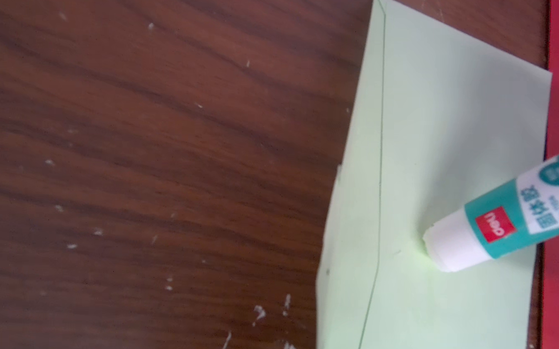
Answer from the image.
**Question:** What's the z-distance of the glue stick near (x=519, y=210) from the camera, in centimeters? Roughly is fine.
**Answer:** about 8 cm

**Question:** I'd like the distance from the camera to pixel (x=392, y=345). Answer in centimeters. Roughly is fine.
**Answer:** about 11 cm

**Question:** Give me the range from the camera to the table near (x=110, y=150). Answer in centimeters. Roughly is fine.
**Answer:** about 10 cm

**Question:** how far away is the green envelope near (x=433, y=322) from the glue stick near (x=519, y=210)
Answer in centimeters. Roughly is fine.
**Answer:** about 6 cm

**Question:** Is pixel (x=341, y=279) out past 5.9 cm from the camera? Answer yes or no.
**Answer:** yes

